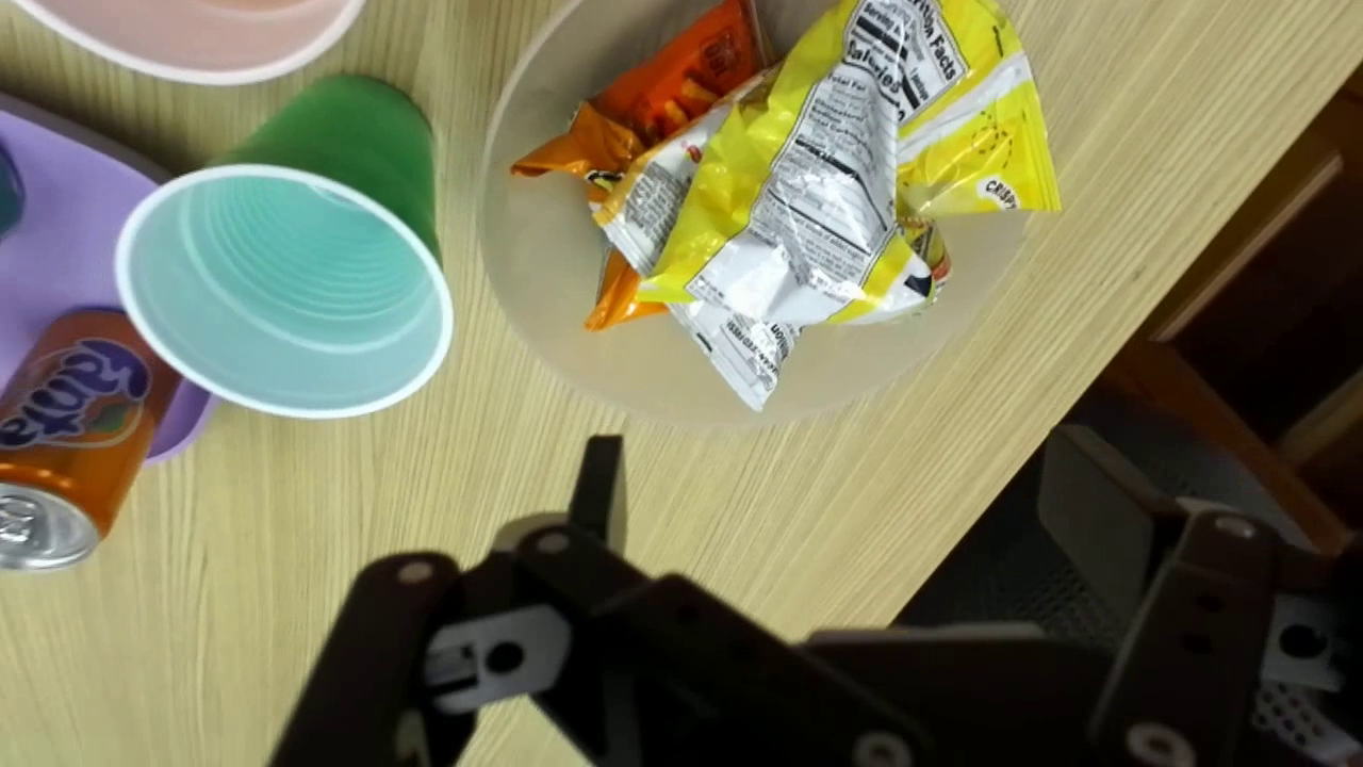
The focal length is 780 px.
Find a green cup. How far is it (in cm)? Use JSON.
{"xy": [281, 278], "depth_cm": 28.1}
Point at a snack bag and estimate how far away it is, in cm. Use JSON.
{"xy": [788, 251], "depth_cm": 27.0}
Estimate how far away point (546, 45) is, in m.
0.24
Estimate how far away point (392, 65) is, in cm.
31.1
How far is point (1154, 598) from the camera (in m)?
0.10
